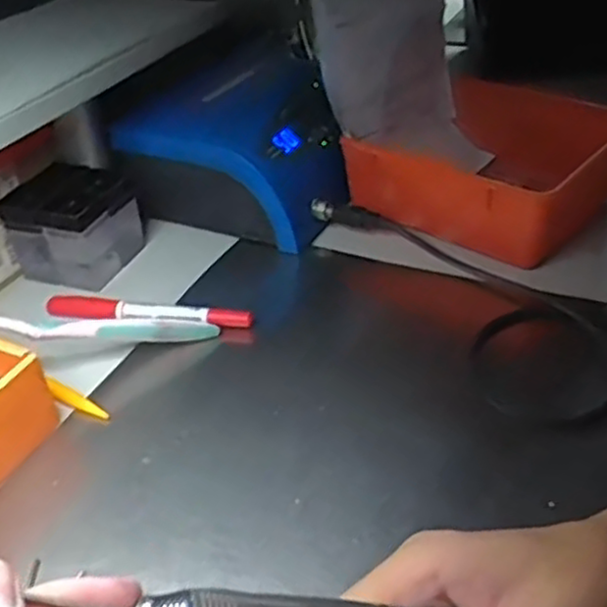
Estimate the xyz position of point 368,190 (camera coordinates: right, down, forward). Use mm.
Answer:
(49, -85, 548)

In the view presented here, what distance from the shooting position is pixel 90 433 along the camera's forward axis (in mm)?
402

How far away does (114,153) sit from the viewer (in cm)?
56.0

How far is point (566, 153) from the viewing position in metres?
0.581

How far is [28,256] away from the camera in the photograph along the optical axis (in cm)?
52.4

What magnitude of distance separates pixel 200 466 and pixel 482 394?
0.155 meters

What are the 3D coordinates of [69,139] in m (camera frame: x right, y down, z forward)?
(-0.172, -0.120, 0.540)

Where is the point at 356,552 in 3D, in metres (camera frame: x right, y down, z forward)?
(0.024, 0.111, 0.324)

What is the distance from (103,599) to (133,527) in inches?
6.22

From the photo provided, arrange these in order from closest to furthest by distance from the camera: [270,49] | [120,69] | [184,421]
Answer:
[184,421], [120,69], [270,49]

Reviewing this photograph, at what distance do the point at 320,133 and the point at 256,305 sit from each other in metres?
0.144

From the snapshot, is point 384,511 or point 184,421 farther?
point 184,421

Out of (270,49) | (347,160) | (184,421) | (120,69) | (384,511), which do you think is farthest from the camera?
(270,49)

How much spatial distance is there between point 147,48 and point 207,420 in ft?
0.880

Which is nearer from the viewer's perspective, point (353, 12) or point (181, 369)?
point (181, 369)

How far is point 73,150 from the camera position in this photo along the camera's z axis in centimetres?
54.3

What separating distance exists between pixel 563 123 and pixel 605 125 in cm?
3.4

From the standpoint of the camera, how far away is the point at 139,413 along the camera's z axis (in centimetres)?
41.2

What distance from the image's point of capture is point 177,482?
367 mm

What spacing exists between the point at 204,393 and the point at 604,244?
0.990 ft

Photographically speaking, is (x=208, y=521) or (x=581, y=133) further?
(x=581, y=133)

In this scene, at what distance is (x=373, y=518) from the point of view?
1.104ft

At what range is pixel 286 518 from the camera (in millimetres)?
342
